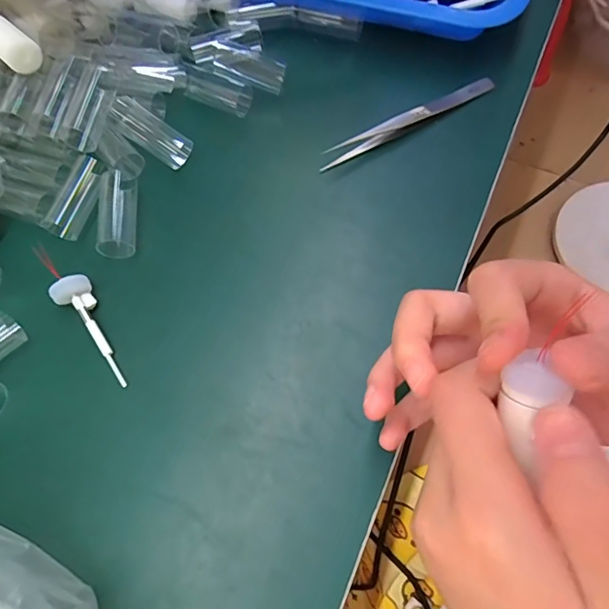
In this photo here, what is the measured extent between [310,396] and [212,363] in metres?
0.056

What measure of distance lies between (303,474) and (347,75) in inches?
10.25

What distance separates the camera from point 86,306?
26.7 centimetres

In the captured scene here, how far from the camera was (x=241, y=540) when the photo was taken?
0.228 metres

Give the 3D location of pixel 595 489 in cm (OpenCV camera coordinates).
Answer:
(7.1, 4.5, 11.8)

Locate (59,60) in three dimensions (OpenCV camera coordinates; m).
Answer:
(-0.155, -0.155, 0.305)

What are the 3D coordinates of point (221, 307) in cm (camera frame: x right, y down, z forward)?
(-4.7, 0.2, 27.4)

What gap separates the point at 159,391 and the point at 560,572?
19.5 centimetres

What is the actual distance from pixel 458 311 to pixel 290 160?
16.3 centimetres

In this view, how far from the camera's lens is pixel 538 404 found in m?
0.140

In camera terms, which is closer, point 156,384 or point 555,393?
point 555,393

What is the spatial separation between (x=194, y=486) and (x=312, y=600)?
0.249ft

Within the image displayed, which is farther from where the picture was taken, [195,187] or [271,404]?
[195,187]

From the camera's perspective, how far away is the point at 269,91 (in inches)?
12.61

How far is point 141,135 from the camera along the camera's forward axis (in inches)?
11.71

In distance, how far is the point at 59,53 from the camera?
0.996 feet

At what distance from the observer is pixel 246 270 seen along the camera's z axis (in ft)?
0.920

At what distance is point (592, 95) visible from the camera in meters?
1.330

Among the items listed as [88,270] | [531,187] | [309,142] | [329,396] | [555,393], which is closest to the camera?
[555,393]

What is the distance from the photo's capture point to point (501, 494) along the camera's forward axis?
5.28 inches

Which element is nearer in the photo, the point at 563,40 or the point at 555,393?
the point at 555,393

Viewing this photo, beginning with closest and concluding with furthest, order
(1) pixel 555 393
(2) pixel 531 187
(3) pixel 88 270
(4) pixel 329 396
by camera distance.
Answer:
1. (1) pixel 555 393
2. (4) pixel 329 396
3. (3) pixel 88 270
4. (2) pixel 531 187

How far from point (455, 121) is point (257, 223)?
14.2cm
